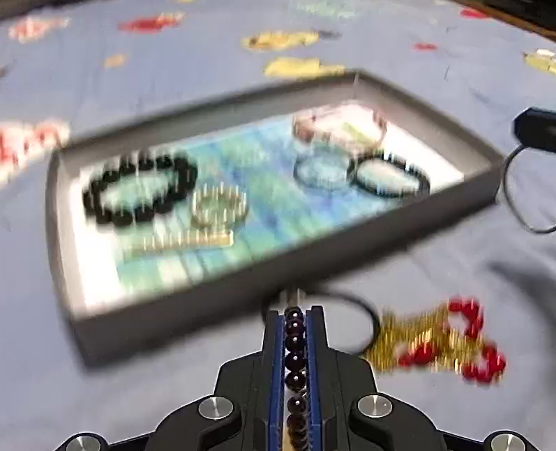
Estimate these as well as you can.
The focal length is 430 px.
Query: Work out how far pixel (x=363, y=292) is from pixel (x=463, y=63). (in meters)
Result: I'd say 0.469 meters.
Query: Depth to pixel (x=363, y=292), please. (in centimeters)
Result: It's about 22.8 centimeters away.
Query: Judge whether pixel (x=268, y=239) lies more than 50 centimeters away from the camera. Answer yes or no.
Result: No
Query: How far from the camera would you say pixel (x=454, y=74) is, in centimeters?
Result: It's about 50.1 centimeters away.
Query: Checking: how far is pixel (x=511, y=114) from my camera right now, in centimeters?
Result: The camera is 41.3 centimeters from pixel (x=511, y=114).
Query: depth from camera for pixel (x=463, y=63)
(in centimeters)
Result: I'd say 54.4 centimeters.
